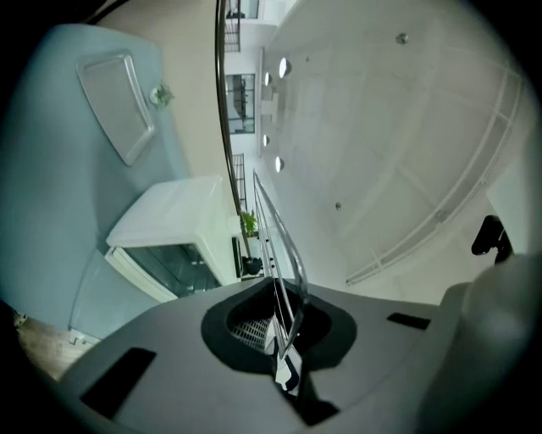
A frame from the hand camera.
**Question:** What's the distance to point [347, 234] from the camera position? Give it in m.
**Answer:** Point [347, 234] appears at a camera distance of 3.079 m.

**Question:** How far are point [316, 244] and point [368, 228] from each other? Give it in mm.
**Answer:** From point [316, 244] to point [368, 228] it is 1598 mm.

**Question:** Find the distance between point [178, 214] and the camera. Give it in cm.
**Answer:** The estimated depth of point [178, 214] from the camera is 22.6 cm.

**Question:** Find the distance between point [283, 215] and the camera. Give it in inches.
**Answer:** Along the camera's viewing axis, point [283, 215] is 171.8 in out.

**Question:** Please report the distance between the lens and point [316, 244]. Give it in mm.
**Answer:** In this image, the depth of point [316, 244] is roughly 3676 mm.

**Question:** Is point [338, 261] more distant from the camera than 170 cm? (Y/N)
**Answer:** Y

